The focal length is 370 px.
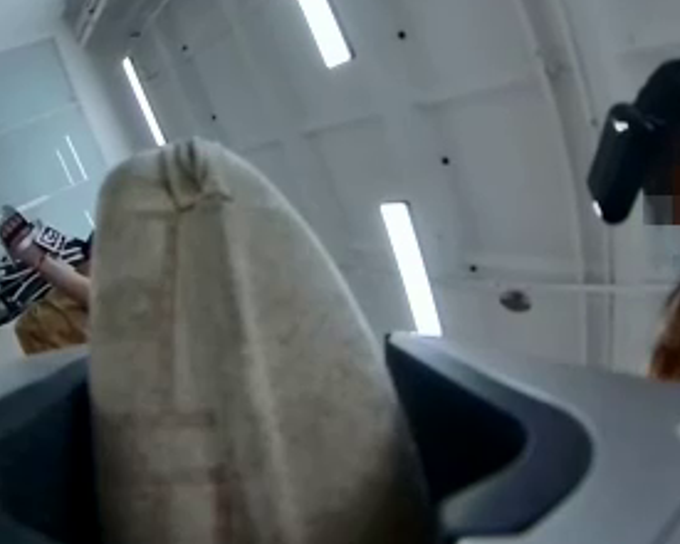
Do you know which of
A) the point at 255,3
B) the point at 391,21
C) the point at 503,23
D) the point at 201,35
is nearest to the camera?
the point at 503,23

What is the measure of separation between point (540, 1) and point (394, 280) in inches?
113.79

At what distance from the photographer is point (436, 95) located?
8.438ft

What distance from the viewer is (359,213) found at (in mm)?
3826

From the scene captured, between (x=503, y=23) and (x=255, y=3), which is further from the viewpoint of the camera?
(x=255, y=3)

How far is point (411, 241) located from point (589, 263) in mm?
1258

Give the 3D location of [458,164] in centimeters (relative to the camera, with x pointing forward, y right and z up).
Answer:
(284.2, 93.8, 78.9)

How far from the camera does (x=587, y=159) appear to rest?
7.017 feet

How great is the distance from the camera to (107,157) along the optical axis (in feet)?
13.772

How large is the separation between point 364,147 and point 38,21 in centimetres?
445.2

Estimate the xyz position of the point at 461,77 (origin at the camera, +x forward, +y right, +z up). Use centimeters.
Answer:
(239.0, 90.3, 129.0)

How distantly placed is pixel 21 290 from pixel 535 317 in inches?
137.49

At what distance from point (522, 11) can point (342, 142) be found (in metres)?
1.978

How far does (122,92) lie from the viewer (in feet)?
13.687

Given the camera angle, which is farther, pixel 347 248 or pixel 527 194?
pixel 347 248

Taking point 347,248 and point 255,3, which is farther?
point 347,248

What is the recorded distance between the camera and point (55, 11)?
9.806 ft

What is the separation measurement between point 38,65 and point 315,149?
3.879 metres

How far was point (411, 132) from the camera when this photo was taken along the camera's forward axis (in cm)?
290.5

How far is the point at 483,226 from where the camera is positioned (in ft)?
9.970

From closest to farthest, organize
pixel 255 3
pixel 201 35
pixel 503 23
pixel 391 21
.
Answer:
pixel 503 23, pixel 391 21, pixel 255 3, pixel 201 35

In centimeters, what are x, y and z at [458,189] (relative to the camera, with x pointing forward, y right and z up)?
(297.9, 96.0, 62.4)

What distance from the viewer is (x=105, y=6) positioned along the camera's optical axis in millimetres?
2905
